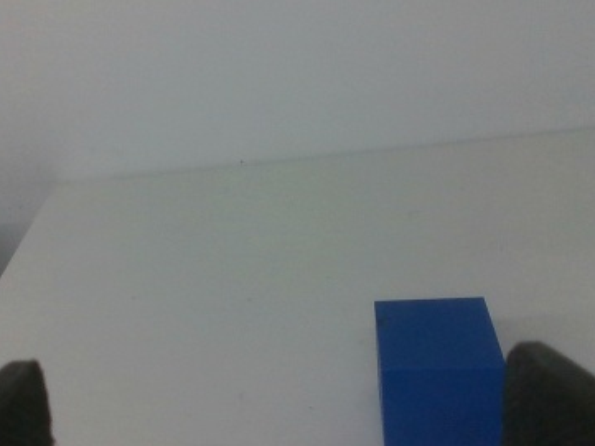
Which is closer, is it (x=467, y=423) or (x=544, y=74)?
(x=467, y=423)

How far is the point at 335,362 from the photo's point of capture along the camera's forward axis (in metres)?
0.402

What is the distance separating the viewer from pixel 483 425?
321mm

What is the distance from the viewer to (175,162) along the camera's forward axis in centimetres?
65.1

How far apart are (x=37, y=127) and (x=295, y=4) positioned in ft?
0.800

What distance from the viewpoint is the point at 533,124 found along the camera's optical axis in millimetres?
641

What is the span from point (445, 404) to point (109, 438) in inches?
6.60

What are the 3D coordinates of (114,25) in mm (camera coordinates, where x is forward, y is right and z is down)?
(592, -147, -159)

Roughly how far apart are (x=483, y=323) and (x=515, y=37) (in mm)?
348

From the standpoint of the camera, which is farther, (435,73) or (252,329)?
(435,73)

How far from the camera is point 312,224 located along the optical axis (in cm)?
54.5

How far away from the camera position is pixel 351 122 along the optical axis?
637 millimetres

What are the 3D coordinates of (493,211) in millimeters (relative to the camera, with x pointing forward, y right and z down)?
(533, 138, -8)

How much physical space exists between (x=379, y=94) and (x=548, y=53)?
0.137m

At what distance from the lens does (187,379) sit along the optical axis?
402 millimetres

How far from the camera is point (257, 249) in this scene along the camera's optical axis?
1.710 feet

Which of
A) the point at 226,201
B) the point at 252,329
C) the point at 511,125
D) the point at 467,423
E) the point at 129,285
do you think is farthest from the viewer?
the point at 511,125

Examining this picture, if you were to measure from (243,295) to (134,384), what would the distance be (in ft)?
0.312

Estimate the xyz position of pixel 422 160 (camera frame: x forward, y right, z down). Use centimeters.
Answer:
(62.4, 10.4, -5.2)

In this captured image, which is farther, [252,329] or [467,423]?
[252,329]

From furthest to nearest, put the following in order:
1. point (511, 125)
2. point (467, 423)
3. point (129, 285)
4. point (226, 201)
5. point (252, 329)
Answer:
1. point (511, 125)
2. point (226, 201)
3. point (129, 285)
4. point (252, 329)
5. point (467, 423)

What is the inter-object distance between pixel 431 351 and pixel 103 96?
40.8 centimetres

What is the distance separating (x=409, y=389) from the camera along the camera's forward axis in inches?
12.30
